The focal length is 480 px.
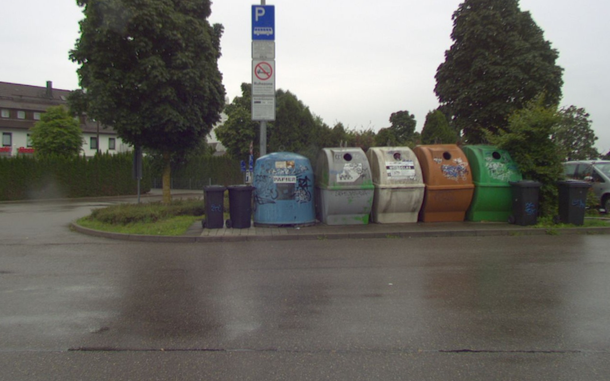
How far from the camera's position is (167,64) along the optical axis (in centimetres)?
1221

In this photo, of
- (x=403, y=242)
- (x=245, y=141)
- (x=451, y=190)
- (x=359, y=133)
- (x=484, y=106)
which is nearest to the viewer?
(x=403, y=242)

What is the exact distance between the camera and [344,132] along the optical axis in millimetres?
12371

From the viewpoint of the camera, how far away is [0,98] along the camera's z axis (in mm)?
52547

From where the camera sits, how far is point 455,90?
1575cm

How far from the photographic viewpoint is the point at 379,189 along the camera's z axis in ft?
34.4

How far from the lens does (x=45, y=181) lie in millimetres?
31470

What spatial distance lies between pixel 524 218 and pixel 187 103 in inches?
349

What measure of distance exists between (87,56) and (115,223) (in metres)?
4.51

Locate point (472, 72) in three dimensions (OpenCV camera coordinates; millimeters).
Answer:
(5798, -3988, 16959)

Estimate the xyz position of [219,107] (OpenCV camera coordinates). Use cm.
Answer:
(-254, -240, 1394)

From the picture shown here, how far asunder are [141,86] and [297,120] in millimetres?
4186

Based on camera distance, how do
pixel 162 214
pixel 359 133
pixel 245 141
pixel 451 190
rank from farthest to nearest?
pixel 245 141 → pixel 359 133 → pixel 162 214 → pixel 451 190

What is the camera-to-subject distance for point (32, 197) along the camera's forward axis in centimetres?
3107

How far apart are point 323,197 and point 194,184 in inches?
1248

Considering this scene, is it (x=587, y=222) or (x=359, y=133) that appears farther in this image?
(x=359, y=133)

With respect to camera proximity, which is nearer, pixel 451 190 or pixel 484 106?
pixel 451 190

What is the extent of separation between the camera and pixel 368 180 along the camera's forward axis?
33.9 ft

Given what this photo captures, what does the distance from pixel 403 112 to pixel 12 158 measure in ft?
109

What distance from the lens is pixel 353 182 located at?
10259 millimetres

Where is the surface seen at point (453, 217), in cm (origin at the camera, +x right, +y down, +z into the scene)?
(329, 58, 1103)

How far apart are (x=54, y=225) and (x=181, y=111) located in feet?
15.4

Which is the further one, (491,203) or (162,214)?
(162,214)
